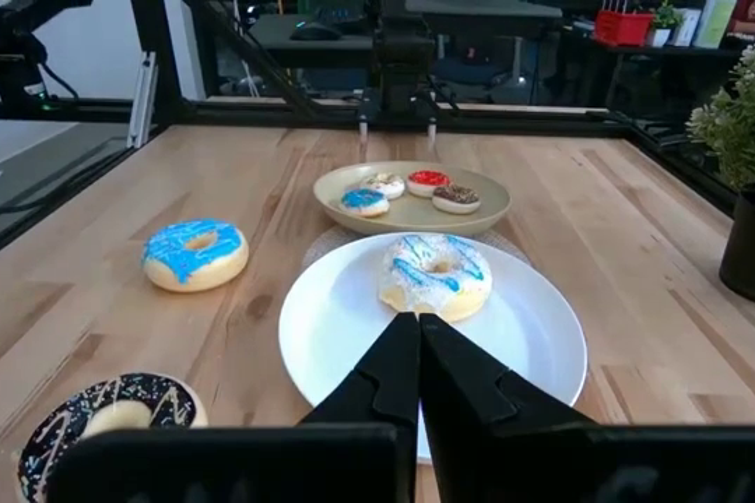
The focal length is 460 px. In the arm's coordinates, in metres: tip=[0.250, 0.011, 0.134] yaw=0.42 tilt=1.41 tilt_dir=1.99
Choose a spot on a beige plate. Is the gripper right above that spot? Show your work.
Beige plate: pixel (410, 213)
Going straight down, the gripper lands: below the image
Gap right in the image ≈ 0.022 m
Gap up in the image ≈ 0.338 m
Image right, in the arm's axes = (cos(yaw), sin(yaw)) = (cos(0.42), sin(0.42)) = (0.913, 0.408)
Image up, in the arm's axes = (-sin(yaw), cos(yaw)) = (-0.408, 0.913)
Move = gap right × image right + gap up × image up = 0.022 × (0.913, 0.408) + 0.338 × (-0.408, 0.913) = (-0.118, 0.318) m
New position = tip + move = (0.250, 0.011) + (-0.118, 0.318) = (0.132, 0.329) m
Length of the move = √((-0.118)² + 0.318²) = 0.339 m
Lined up (within 0.02 m)? 0.339 ≥ 0.02, so no
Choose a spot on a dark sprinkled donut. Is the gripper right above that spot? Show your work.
Dark sprinkled donut: pixel (112, 417)
Going straight down, the gripper lands: below the image
Gap right in the image ≈ -0.144 m
Gap up in the image ≈ 0.070 m
Image right, in the arm's axes = (cos(yaw), sin(yaw)) = (cos(0.42), sin(0.42)) = (0.913, 0.408)
Image up, in the arm's axes = (-sin(yaw), cos(yaw)) = (-0.408, 0.913)
Move = gap right × image right + gap up × image up = -0.144 × (0.913, 0.408) + 0.070 × (-0.408, 0.913) = (-0.160, 0.005) m
New position = tip + move = (0.250, 0.011) + (-0.160, 0.005) = (0.090, 0.016) m
Length of the move = √((-0.160)² + 0.005²) = 0.160 m
Lined up (within 0.02 m)? 0.160 ≥ 0.02, so no
